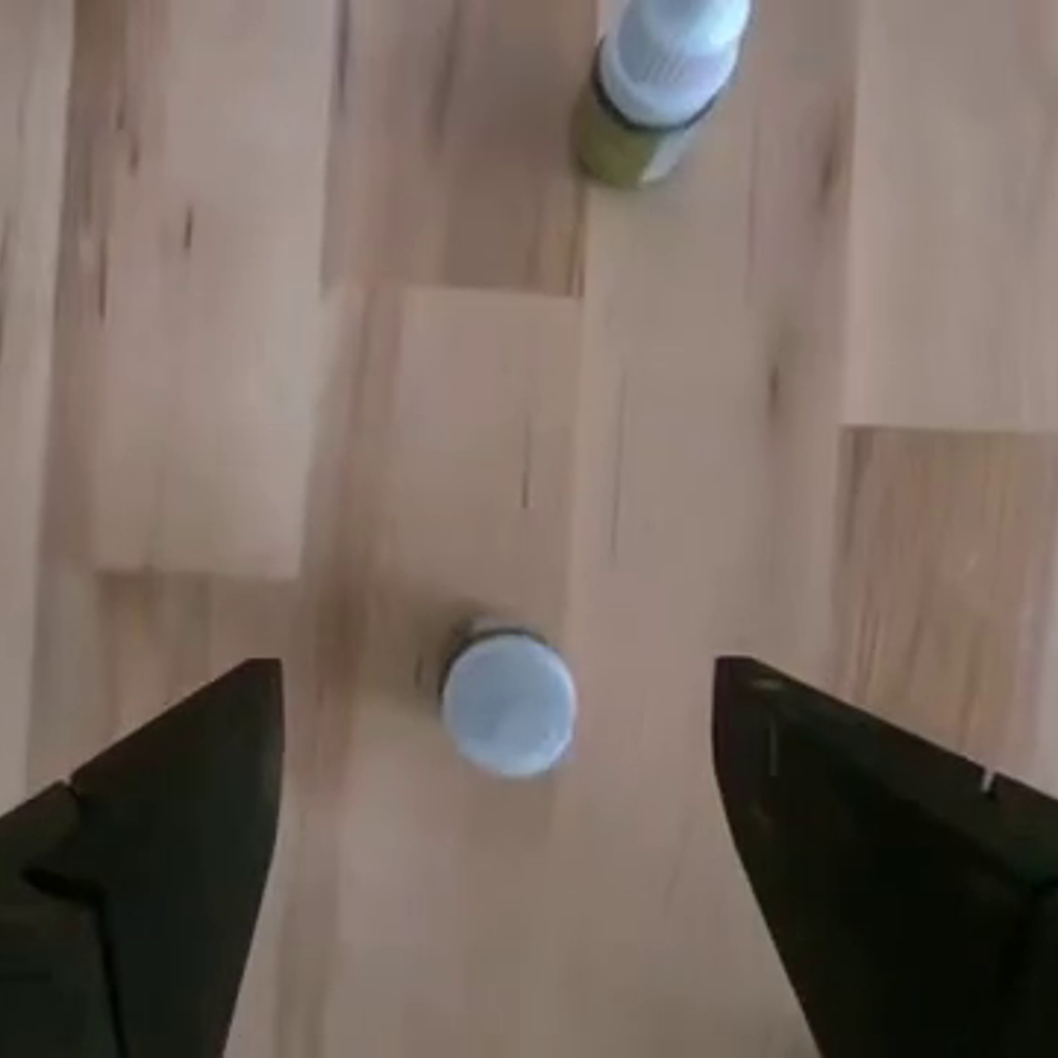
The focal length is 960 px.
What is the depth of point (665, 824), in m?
0.157
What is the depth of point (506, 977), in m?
0.156
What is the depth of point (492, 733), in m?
0.122
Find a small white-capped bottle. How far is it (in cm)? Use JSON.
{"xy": [509, 700], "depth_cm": 12.4}
